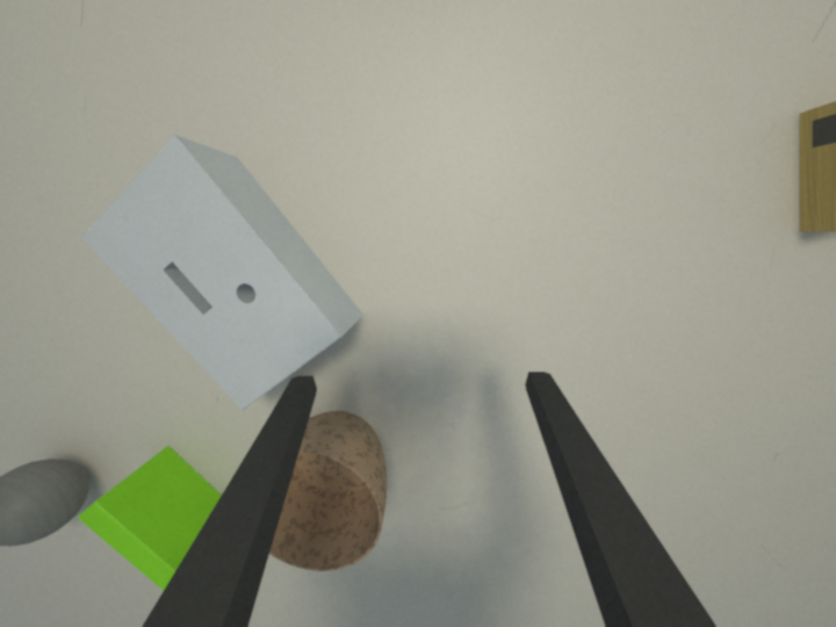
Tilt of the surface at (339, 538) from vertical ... 6 degrees
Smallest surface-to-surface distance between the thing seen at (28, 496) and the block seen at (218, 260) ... 136 mm
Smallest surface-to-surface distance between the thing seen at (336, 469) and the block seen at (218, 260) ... 20 mm
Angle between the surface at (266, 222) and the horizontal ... 90 degrees
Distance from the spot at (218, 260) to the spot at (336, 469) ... 122 mm
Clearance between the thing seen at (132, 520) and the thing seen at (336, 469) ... 53 mm
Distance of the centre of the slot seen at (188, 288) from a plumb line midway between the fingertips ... 97 mm
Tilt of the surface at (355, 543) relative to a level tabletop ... 87 degrees
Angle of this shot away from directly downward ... 15 degrees
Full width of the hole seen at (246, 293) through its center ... 8 mm
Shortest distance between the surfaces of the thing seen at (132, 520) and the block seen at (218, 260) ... 89 mm
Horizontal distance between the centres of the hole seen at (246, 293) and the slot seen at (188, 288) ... 24 mm
